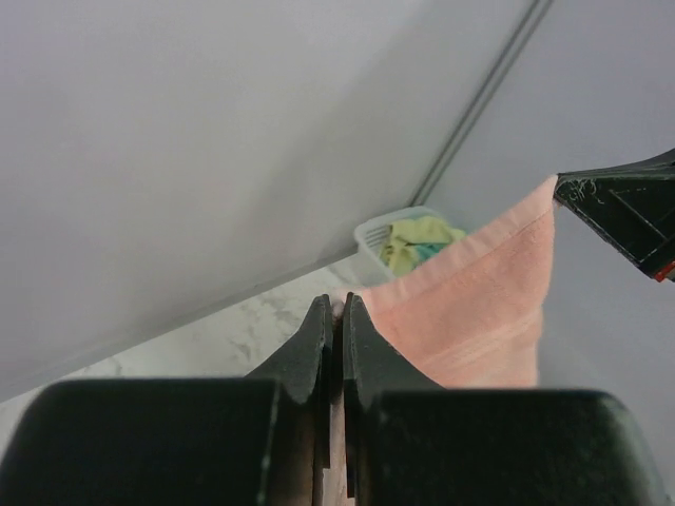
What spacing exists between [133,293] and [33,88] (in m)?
0.308

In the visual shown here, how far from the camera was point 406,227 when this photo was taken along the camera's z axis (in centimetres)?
88.0

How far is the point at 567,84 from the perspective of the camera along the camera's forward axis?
687 mm

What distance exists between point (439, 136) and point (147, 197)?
569mm

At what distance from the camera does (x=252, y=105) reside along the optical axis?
18.16 inches

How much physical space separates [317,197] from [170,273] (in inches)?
10.24

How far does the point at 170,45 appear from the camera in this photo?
0.354m

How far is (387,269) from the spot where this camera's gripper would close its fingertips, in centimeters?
61.3

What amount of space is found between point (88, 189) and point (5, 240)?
0.280 feet

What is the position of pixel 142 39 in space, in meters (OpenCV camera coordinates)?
(-0.165, -0.177, 0.336)

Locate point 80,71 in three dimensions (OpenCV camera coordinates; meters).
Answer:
(-0.207, -0.145, 0.322)

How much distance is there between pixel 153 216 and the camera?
0.481 metres

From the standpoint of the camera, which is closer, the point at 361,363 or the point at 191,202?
the point at 361,363

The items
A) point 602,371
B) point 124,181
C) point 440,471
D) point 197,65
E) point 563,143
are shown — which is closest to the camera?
point 440,471

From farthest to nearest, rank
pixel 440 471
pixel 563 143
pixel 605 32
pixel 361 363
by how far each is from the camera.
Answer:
1. pixel 563 143
2. pixel 605 32
3. pixel 361 363
4. pixel 440 471

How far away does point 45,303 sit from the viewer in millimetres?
466

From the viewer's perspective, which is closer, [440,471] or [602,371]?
[440,471]

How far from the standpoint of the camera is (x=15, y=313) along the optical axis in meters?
0.449

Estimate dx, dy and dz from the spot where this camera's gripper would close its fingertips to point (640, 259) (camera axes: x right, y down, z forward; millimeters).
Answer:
(201, -15, 125)

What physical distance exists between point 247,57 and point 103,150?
16.5 centimetres

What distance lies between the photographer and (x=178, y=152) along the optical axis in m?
0.441

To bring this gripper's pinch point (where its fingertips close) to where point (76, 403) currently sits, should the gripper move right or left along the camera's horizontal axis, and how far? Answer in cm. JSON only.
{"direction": "left", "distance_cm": 2.1}

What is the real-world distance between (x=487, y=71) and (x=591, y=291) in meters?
0.448

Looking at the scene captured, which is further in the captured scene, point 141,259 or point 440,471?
point 141,259

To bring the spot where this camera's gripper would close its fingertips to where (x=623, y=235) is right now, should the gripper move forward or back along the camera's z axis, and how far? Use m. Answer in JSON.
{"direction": "forward", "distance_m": 0.126}

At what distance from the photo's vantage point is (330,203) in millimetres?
732

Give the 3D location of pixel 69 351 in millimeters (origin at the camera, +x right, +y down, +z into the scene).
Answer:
(-371, 131, 552)
